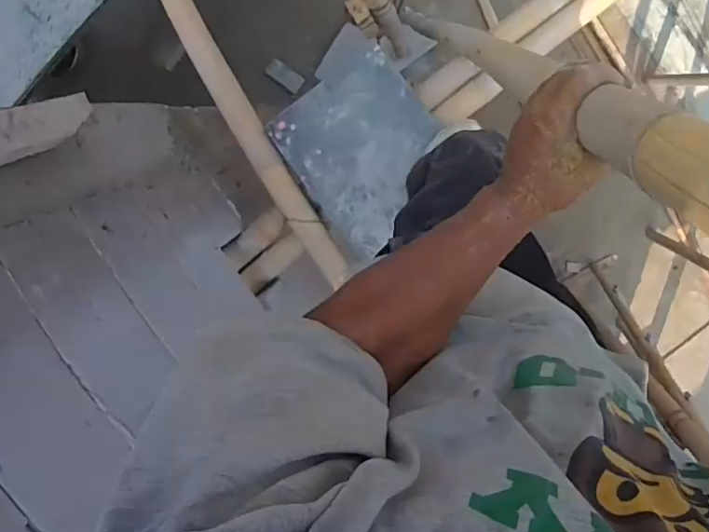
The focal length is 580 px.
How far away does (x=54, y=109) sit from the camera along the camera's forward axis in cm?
72.2

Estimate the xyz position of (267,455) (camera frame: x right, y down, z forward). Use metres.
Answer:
(-0.037, 0.076, 0.222)

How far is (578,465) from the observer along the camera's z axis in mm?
282

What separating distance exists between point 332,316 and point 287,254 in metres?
0.90

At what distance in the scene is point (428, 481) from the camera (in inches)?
9.56

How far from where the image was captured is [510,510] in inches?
8.64

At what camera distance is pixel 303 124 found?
1149mm

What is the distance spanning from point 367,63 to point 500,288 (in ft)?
2.49

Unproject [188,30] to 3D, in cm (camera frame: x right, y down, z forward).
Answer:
(-37.3, -47.3, 111.4)

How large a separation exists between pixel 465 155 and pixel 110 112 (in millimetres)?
675

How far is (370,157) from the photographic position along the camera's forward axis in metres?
1.16

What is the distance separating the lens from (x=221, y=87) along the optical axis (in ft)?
3.74

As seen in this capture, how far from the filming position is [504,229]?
1.339ft

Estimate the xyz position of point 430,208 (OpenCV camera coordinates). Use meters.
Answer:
(0.082, -0.063, 0.621)

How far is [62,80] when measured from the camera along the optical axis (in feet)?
7.94
